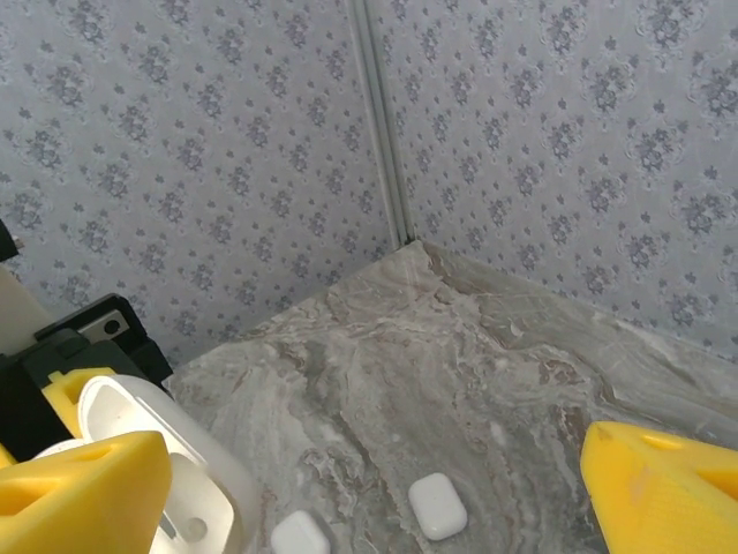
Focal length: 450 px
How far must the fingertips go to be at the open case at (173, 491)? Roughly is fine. I'd put it at 0.05m.
